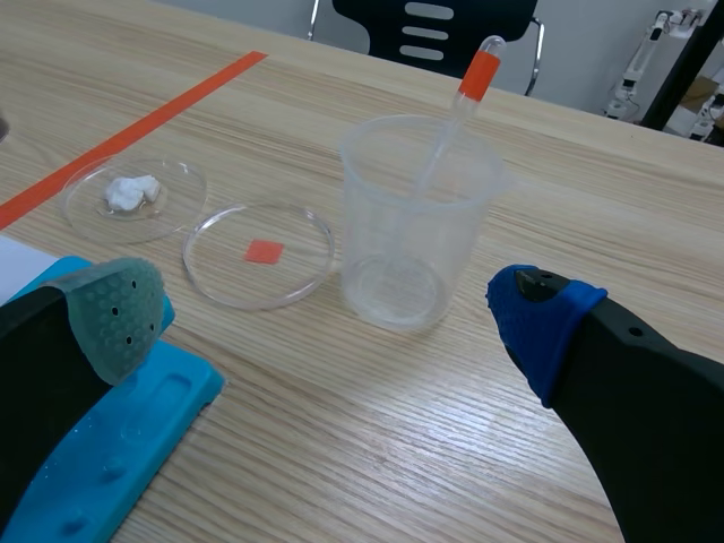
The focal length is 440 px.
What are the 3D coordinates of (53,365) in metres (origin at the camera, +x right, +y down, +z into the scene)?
(-0.060, 0.018, 0.083)

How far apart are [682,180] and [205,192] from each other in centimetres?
40.5

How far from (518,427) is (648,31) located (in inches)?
61.28

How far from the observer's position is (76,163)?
32.3 centimetres

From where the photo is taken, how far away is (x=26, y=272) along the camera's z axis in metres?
0.251

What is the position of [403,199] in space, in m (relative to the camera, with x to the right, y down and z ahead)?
(0.014, -0.029, 0.184)

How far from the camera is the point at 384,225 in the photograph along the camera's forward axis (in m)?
0.198

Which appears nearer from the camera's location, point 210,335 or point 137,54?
point 210,335

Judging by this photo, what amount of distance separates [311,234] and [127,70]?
11.43 inches

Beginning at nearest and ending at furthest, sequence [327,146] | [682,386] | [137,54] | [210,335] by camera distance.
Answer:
[682,386] → [210,335] → [327,146] → [137,54]

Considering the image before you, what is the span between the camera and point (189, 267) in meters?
0.267

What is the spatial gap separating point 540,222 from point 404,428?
0.198 meters

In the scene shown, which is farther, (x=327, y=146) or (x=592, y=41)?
(x=592, y=41)

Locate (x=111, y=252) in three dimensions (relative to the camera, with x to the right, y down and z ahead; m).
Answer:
(-0.158, -0.010, 0.268)

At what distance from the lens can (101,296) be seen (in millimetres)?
92

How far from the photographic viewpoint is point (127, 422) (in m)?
0.187

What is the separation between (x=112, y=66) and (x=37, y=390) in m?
0.456

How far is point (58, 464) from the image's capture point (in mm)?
173

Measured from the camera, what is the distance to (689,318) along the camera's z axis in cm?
28.1

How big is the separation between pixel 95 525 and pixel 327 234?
0.195 metres

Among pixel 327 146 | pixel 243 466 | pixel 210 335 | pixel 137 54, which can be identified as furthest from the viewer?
pixel 137 54

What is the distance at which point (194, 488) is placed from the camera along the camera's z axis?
0.185 metres
